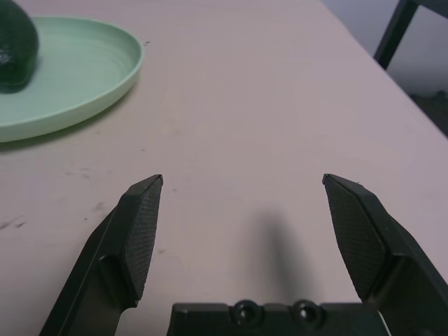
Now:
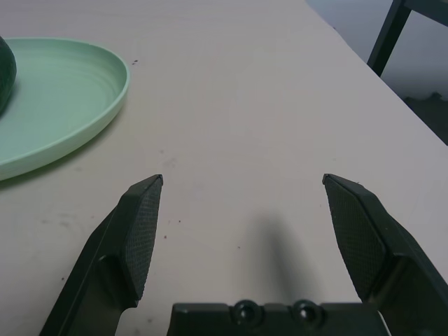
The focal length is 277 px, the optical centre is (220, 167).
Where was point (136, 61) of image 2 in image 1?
[147, 43]
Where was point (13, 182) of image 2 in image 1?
[41, 142]
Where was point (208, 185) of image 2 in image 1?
[212, 151]
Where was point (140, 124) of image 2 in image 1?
[152, 98]
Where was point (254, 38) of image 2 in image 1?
[261, 25]
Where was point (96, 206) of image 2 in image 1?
[113, 164]
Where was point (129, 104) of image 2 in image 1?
[142, 80]
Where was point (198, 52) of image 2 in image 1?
[207, 36]
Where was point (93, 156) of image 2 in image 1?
[110, 123]
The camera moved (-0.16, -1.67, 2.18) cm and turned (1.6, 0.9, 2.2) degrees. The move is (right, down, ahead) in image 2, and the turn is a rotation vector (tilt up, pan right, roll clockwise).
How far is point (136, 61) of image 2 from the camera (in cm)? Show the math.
Same point in image 1: (147, 43)
Lens distortion: small
Corrected for the turn = (147, 43) rotated by (-1.6, -0.9, -2.2) degrees = (139, 55)
Disparity in y = 55 − 61 = -6 px, too small to triangulate
Estimated depth ≈ 28.6 cm
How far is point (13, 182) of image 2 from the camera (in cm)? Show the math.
Same point in image 1: (41, 142)
Lens distortion: small
Corrected for the turn = (41, 142) rotated by (-1.6, -0.9, -2.2) degrees = (34, 157)
Disparity in y = 157 − 182 = -25 px
Pixels from centre = 157 − 167 = -10 px
Depth = (focal length × move down − pixels from centre × move ahead) ÷ disparity = (277 × (-1.67) − (-10) × 2.18) ÷ (-25) = (-462.59 − (-21.8)) ÷ (-25) = -440.79 ÷ (-25) = 17.6 cm
